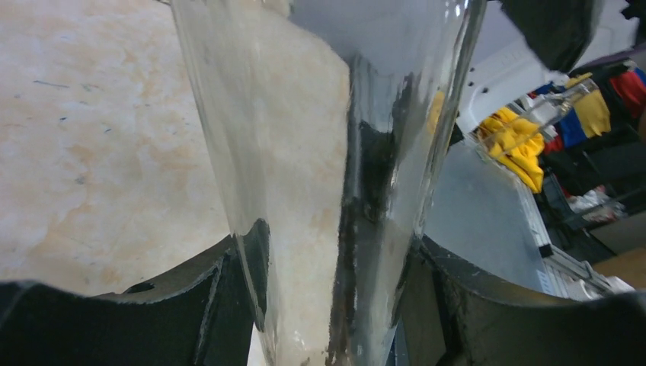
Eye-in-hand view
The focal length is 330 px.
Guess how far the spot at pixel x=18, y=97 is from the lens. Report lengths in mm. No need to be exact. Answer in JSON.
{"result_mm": 276}

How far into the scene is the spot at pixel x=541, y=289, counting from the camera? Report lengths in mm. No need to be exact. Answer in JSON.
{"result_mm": 651}

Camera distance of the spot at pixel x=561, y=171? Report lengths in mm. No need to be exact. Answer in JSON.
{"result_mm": 3156}

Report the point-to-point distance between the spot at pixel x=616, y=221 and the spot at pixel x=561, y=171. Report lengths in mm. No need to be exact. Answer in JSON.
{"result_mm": 1087}

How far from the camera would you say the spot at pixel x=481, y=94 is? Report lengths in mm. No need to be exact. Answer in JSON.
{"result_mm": 394}

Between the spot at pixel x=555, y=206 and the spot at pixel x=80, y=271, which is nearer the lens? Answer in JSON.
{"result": "spot at pixel x=80, y=271"}

